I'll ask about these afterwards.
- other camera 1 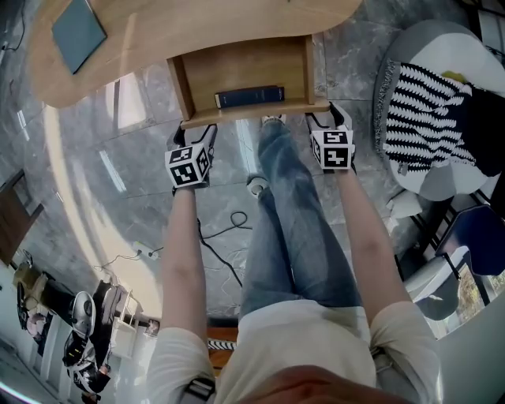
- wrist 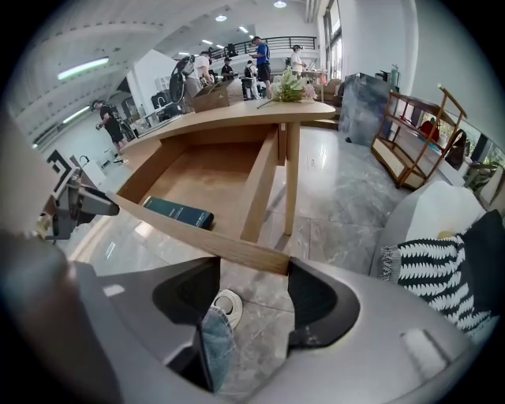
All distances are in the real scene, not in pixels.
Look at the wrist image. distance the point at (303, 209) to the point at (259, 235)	252 mm
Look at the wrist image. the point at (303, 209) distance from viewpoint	564 mm
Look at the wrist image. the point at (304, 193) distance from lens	638 mm
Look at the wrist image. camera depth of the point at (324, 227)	482 mm
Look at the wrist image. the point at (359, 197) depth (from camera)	562 mm
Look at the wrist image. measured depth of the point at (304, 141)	1138 mm
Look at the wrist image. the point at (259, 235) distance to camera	500 mm
